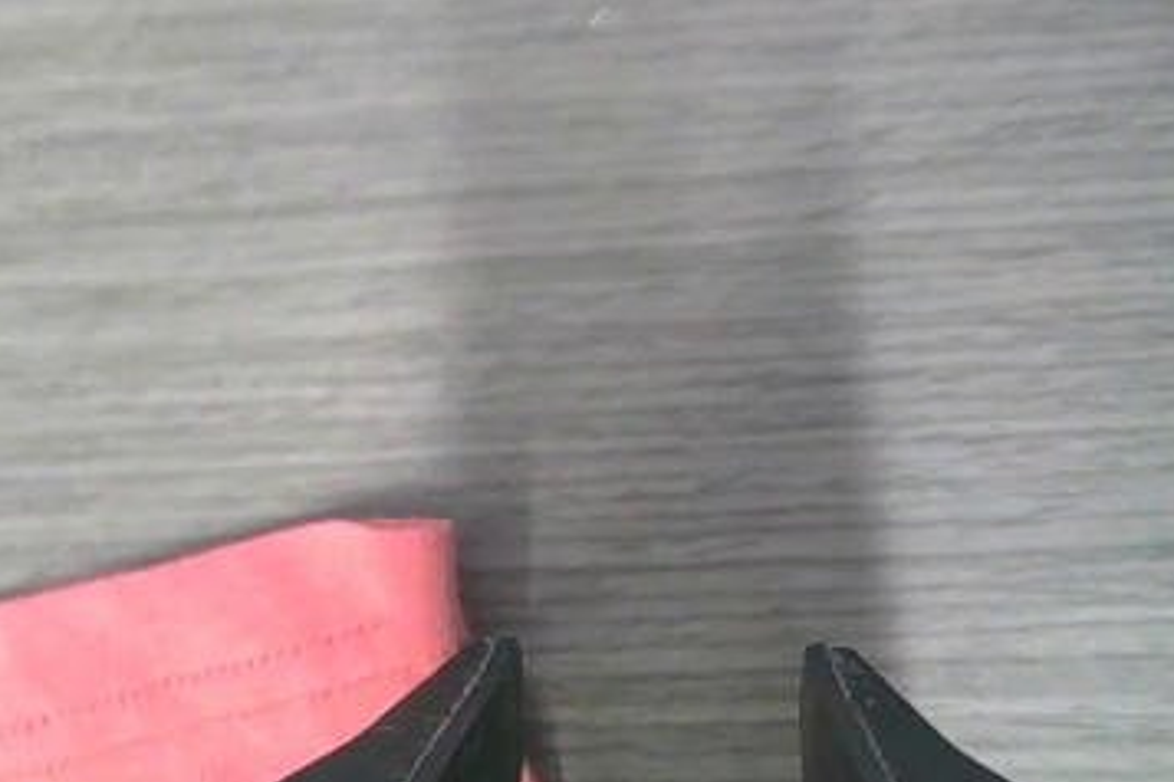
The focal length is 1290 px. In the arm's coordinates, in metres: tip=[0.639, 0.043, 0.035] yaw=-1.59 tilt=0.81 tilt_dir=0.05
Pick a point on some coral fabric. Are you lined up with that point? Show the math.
Coral fabric: at (27, 740)
Where the gripper would land, going straight down: (659, 662)
Gap right in the picture ≈ -0.080 m
Gap up in the picture ≈ -0.013 m
Picture right, in the arm's axes = (cos(yaw), sin(yaw)) = (cos(-1.59), sin(-1.59)) = (-0.019, -1.000)
Picture up, in the arm's axes = (-sin(yaw), cos(yaw)) = (1.000, -0.019)
Move = gap right × picture right + gap up × picture up = -0.080 × (-0.019, -1.000) + (-0.013) × (1.000, -0.019) = (-0.011, 0.080) m
Target = tip + move = (0.639, 0.043) + (-0.011, 0.080) = (0.628, 0.123) m
Distance to move = √((-0.011)² + 0.080²) = 0.081 m
Lined up (within 0.02 m)? 0.081 ≥ 0.02, so no
